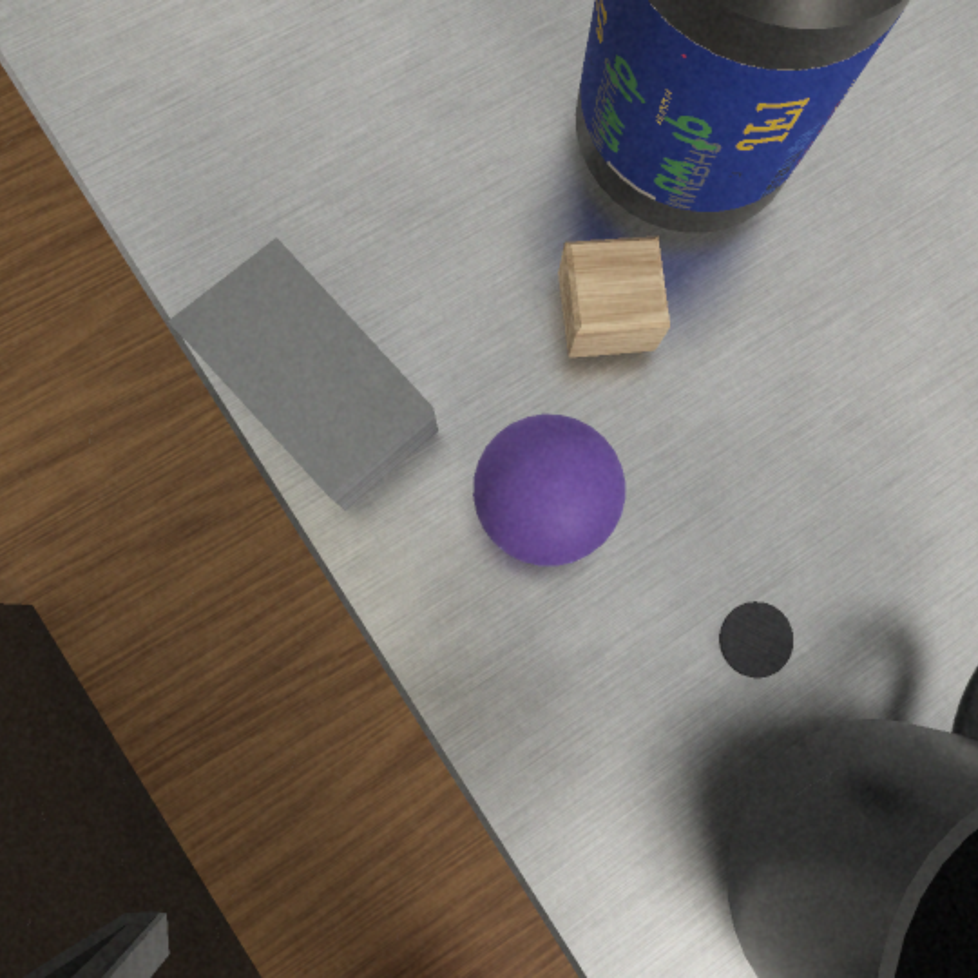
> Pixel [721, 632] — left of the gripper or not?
no
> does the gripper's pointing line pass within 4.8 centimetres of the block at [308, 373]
no
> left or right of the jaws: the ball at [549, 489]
Easy: left.
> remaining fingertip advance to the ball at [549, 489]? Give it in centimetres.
13.5 centimetres or so.
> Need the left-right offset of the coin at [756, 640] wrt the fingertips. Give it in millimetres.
About 36 millimetres right, I think.
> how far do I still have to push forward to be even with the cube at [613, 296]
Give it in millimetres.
164 millimetres along the approach axis.
